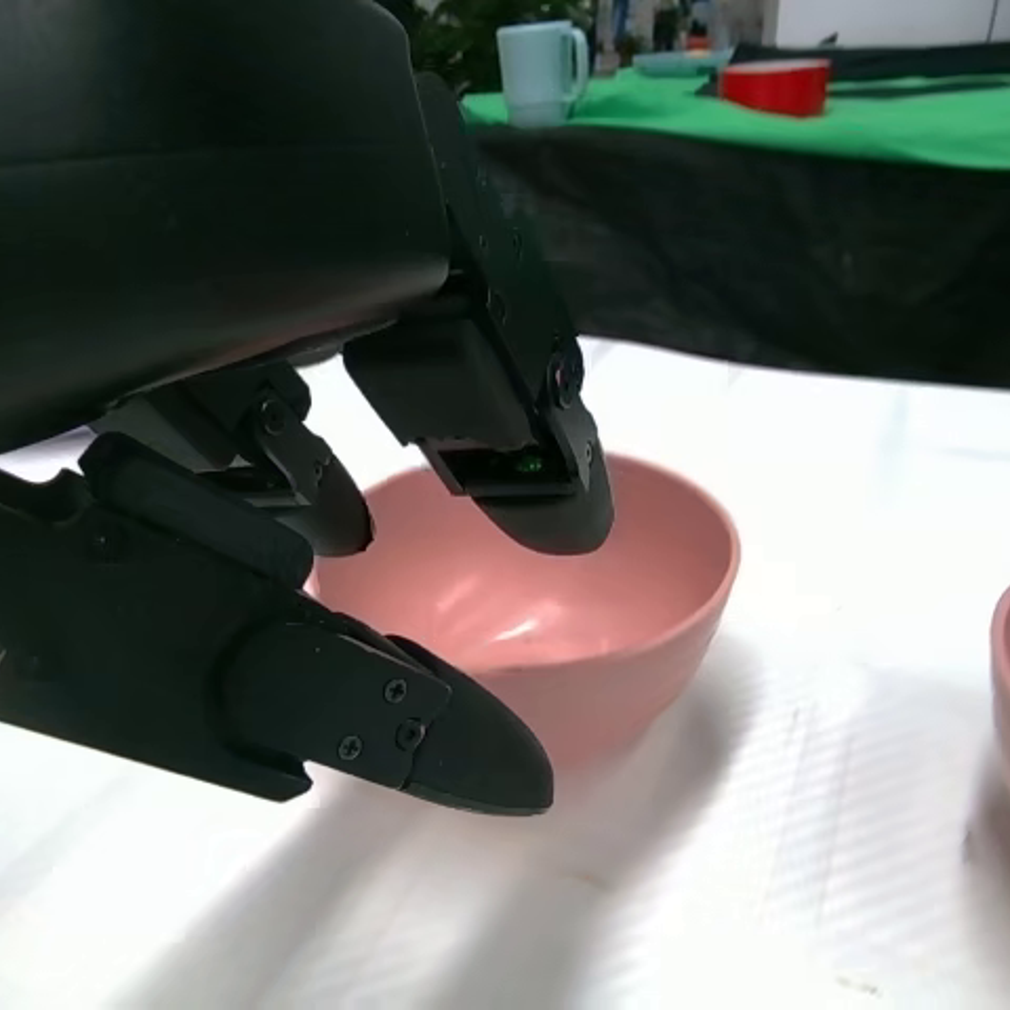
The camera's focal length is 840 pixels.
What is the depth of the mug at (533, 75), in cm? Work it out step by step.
Physical span ≈ 8.7 cm
Endpoints: (500, 79), (590, 69)
Span in the image = √((590 - 500)² + (79 - 69)²) = 91 px
Depth = focal length × physical span / span in the image = 840 × 8.7 / 91 = 80.3 cm
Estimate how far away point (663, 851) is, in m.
0.208
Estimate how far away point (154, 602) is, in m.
0.088
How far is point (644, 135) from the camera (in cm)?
74.0
